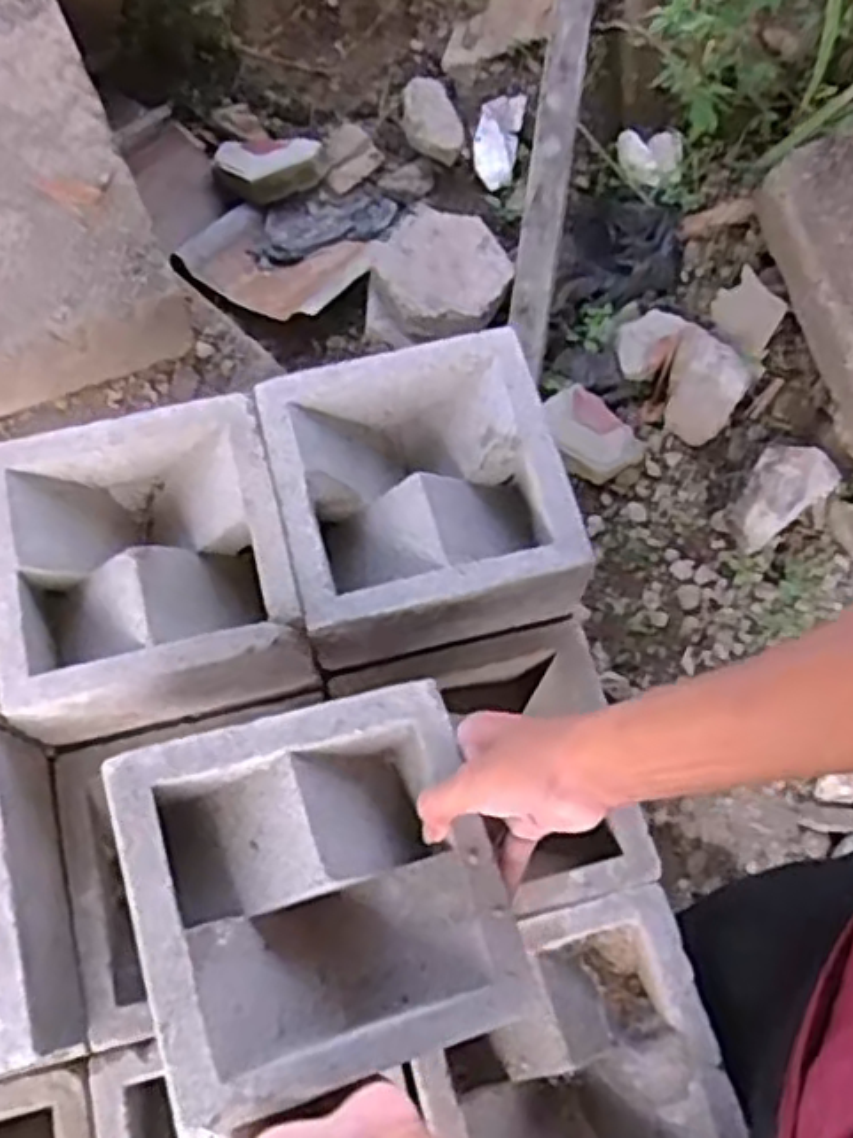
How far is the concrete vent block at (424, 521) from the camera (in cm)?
74.1
